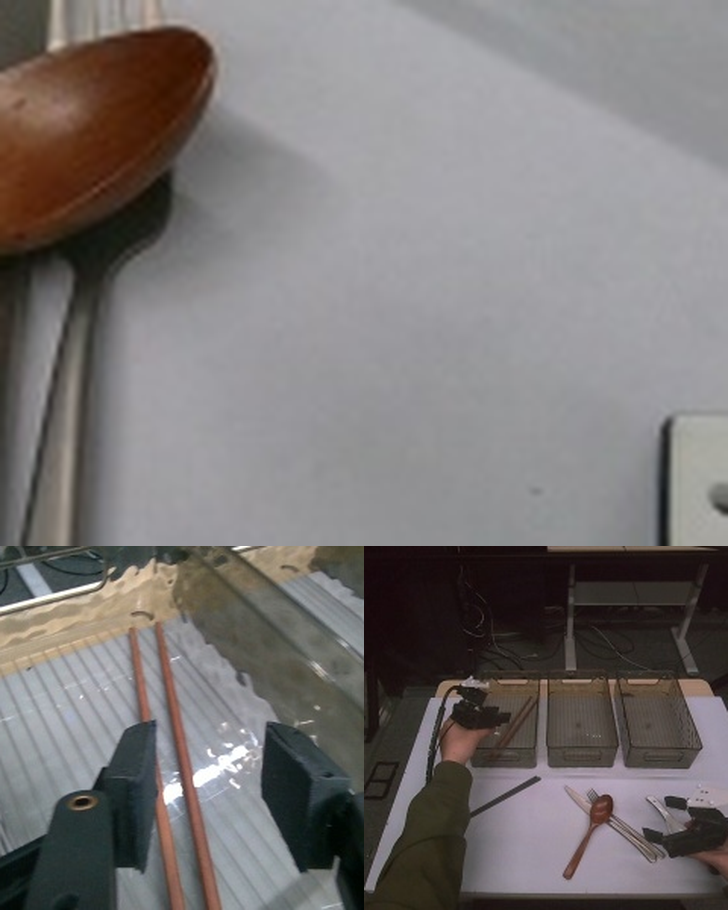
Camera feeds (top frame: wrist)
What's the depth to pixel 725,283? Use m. ~0.178 m
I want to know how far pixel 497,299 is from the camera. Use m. ~0.176 m
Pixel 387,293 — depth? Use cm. ~17.7 cm
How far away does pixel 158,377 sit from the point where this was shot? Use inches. ~6.5 in
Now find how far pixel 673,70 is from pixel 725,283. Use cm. ~4.9 cm
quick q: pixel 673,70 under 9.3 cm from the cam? no
